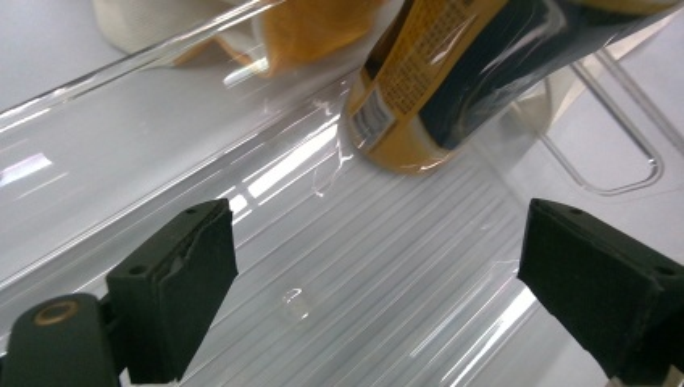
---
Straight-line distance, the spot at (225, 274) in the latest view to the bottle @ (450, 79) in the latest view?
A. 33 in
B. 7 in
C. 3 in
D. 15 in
C
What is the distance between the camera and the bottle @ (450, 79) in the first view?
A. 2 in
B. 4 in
B
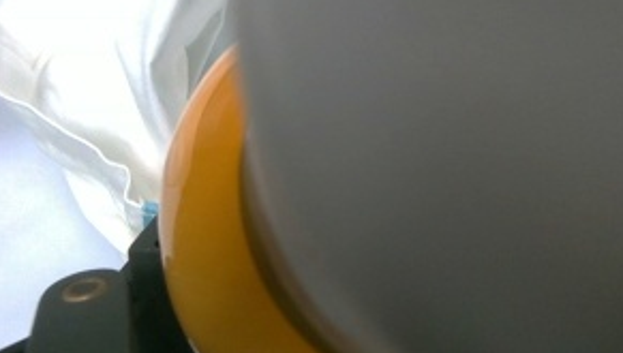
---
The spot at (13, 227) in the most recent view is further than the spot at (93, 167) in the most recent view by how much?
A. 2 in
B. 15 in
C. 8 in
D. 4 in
A
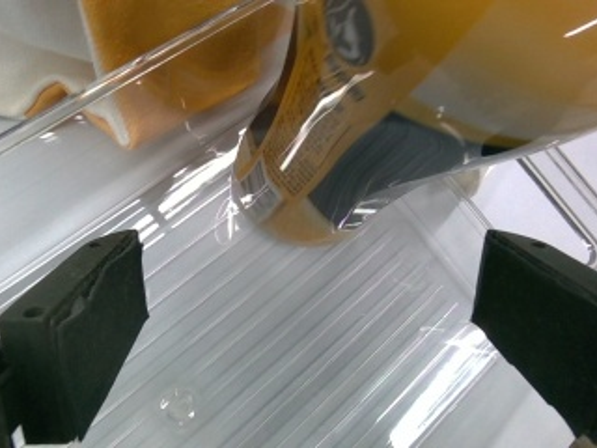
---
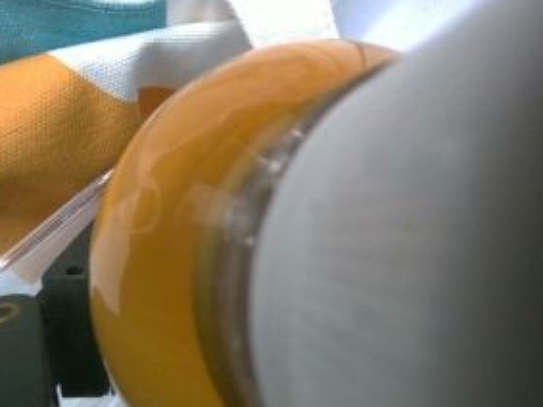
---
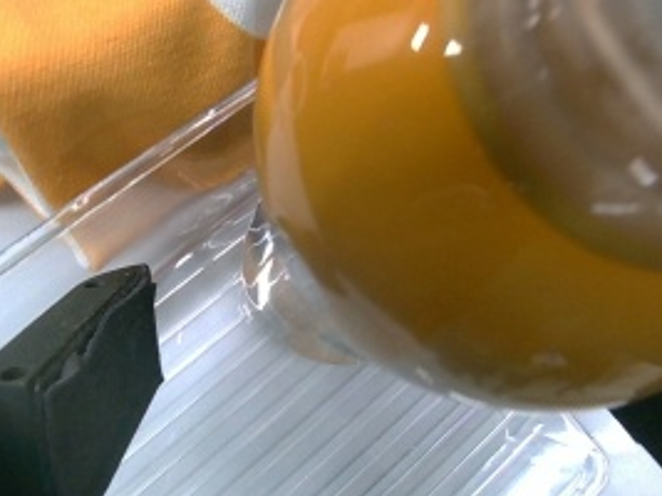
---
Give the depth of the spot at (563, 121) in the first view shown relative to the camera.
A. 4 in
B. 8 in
B
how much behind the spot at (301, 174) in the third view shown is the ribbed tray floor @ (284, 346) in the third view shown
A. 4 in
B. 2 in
B
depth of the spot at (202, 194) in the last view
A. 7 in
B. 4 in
A
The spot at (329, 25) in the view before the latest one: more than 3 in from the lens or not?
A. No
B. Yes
B
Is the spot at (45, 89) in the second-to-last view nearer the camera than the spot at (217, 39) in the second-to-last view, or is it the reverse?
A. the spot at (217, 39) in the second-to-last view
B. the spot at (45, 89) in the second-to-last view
B
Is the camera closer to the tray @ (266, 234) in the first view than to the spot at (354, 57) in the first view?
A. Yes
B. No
A
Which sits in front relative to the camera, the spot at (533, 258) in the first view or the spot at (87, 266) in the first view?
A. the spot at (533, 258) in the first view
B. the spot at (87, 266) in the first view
A
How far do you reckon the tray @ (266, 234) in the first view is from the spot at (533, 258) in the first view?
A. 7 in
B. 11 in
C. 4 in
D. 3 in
C
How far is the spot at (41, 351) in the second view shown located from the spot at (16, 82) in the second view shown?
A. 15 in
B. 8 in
B
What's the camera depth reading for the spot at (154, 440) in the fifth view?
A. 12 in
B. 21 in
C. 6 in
C
